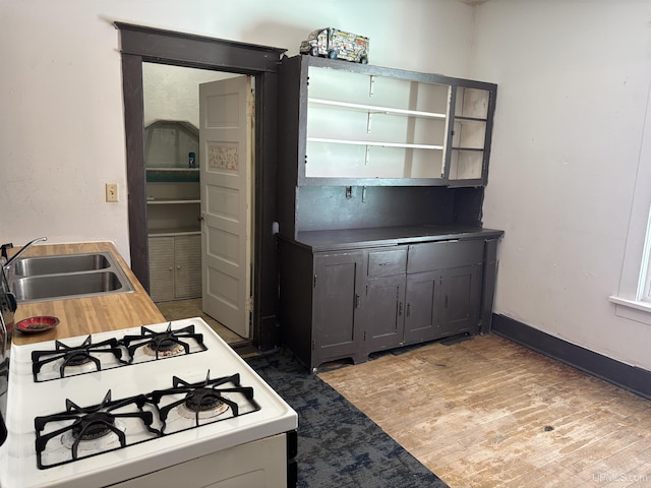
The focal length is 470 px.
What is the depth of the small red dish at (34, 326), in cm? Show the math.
Edges: (15, 327), (59, 322)
True span ≈ 14.6 cm
Apparent span = √((59 − 15)² + (327 − 322)²) = 44 px
Depth = focal length × true span / apparent span = 470 × 14.6 / 44 = 156.0 cm
